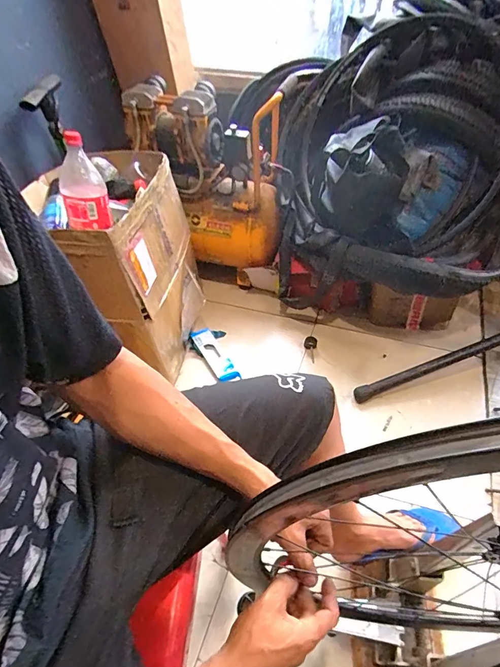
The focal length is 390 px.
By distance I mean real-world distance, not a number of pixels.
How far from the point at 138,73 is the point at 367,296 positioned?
1.05m

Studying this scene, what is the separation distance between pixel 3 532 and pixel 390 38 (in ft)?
4.76

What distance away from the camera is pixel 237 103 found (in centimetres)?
161.2

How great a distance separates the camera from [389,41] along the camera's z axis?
3.930 feet

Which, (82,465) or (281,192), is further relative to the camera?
(281,192)

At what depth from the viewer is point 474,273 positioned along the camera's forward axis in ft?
3.73

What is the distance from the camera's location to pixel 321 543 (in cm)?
44.9

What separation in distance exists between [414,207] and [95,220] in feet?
2.88

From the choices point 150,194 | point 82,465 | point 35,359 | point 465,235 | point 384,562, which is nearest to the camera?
point 35,359

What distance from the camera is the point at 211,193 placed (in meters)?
1.40

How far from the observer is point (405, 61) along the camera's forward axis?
3.844 feet

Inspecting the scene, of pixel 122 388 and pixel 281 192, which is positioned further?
pixel 281 192

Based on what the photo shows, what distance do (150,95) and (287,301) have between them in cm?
73.1

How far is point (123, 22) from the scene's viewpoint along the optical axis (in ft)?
4.54

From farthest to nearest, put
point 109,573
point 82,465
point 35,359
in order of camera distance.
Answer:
1. point 82,465
2. point 109,573
3. point 35,359

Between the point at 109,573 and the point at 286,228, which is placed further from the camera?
the point at 286,228

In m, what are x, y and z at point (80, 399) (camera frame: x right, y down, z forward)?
(-0.172, 0.073, 0.419)

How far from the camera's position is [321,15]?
150.2 cm

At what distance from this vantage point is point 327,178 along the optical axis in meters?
1.22

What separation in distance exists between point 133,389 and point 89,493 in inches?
4.85

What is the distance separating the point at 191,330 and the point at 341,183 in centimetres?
66.3

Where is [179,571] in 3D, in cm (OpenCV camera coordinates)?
(-9.0, 31.1, 47.9)

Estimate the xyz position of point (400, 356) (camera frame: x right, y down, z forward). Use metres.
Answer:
(0.517, 0.087, 1.277)
